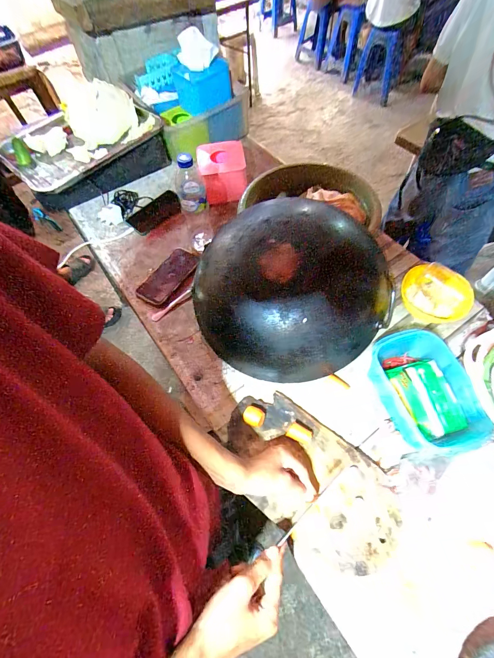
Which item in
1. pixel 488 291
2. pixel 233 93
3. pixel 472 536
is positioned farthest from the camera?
pixel 488 291

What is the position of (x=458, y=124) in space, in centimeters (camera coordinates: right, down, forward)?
(64.1, -62.0, 91.6)

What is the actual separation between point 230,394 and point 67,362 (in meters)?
0.380

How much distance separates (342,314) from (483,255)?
1.849 meters

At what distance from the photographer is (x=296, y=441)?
52.0 centimetres

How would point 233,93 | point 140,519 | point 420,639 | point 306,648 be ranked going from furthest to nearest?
1. point 306,648
2. point 233,93
3. point 420,639
4. point 140,519

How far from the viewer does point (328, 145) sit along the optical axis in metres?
2.479

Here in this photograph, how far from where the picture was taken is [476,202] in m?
1.054

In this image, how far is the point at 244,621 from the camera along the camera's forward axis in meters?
0.322

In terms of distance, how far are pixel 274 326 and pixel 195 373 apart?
20.3 cm

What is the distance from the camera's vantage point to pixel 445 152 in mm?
1003

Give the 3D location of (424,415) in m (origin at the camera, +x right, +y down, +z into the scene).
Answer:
(0.300, 0.147, 0.512)

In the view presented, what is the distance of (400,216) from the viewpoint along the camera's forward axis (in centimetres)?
127.8

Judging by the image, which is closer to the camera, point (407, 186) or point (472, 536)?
point (472, 536)

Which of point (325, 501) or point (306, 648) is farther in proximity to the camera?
point (306, 648)

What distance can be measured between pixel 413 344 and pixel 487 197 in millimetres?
829

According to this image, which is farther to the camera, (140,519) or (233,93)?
(233,93)

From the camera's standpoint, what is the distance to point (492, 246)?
69.15 inches

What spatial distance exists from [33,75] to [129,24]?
3.306ft

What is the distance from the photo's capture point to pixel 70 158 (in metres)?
0.805

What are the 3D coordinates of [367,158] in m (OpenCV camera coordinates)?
(0.915, -1.292, 2.288)

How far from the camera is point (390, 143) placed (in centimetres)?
219.2

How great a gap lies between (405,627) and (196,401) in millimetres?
444
